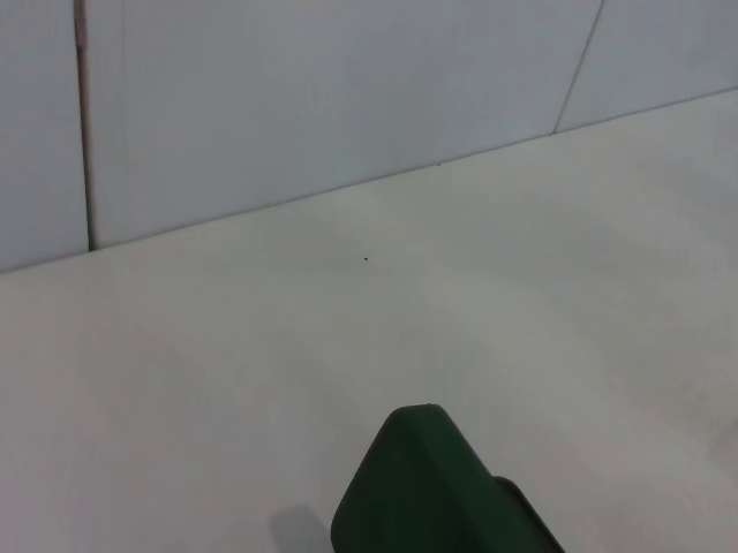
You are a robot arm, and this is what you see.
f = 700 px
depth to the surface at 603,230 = 49.5 cm
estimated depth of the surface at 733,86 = 77.1 cm
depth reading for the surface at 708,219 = 53.3 cm
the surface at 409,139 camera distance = 48.5 cm
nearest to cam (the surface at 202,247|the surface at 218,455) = The surface at 218,455
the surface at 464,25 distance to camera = 45.0 cm
